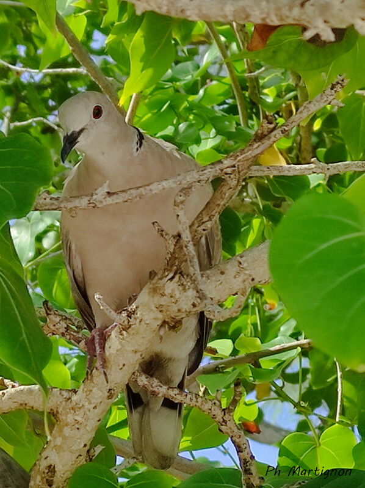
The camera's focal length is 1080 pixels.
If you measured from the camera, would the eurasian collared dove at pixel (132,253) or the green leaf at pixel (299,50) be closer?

I'd say the green leaf.

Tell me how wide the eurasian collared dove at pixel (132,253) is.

Approximately 131 mm.

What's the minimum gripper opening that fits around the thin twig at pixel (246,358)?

It's about 8 mm across.

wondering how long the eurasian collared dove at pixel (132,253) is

322 mm.

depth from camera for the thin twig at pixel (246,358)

The depth is 944 mm.

